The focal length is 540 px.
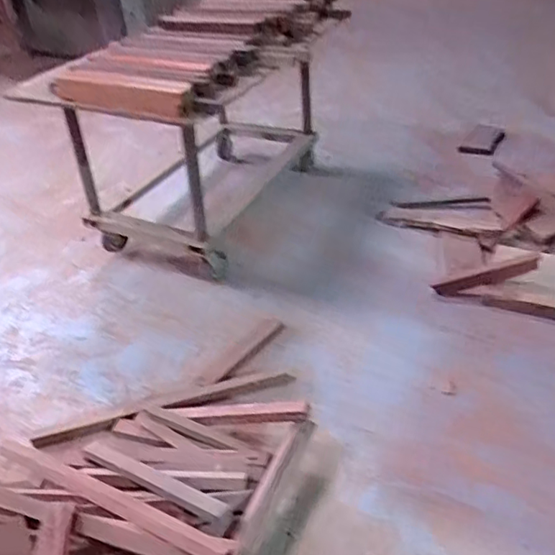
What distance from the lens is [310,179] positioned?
2.601 metres

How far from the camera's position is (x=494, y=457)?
55.49 inches

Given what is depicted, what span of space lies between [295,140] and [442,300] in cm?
106.8

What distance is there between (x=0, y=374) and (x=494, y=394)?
153.1 centimetres

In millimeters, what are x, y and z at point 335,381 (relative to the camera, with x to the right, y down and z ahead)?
(177, 317, 1652)

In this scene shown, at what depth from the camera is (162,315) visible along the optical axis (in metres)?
1.846

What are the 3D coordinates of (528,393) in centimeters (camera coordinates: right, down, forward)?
(72.1, 33.4, 156.4)

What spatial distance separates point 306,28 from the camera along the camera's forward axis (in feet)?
6.488

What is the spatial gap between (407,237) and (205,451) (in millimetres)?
1133

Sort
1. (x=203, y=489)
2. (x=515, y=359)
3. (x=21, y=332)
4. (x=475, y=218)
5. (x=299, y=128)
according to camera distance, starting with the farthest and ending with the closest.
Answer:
(x=299, y=128)
(x=475, y=218)
(x=21, y=332)
(x=515, y=359)
(x=203, y=489)

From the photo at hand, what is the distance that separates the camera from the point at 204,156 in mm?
2723

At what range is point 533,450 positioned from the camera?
1.414m

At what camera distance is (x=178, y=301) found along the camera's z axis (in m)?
1.899

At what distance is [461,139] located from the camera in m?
2.626

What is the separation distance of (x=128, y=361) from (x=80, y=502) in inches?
20.96

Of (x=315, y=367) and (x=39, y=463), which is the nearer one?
(x=39, y=463)

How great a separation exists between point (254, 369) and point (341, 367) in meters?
0.276

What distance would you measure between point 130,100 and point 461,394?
1.271 metres

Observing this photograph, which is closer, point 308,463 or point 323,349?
point 308,463

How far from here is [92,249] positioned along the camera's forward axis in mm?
2095

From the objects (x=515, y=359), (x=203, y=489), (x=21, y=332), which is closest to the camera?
(x=203, y=489)

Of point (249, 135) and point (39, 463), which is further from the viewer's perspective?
point (249, 135)

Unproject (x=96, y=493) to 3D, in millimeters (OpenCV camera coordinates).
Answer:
(-417, 498, 1239)
